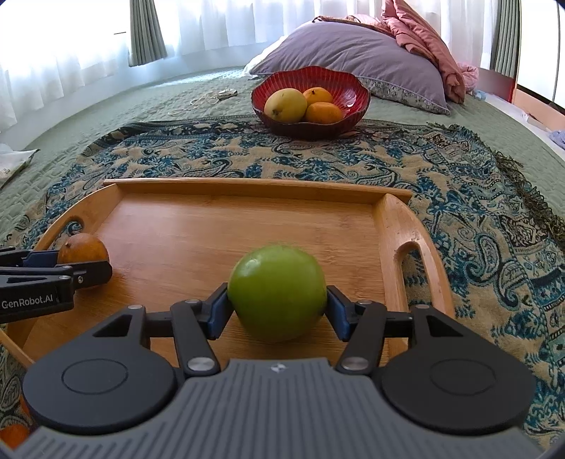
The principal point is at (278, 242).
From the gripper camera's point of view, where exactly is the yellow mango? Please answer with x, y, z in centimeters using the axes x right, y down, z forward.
(1.0, -19.3, 39.7)

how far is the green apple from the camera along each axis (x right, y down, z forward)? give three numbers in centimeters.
(-0.1, 2.8, 11.0)

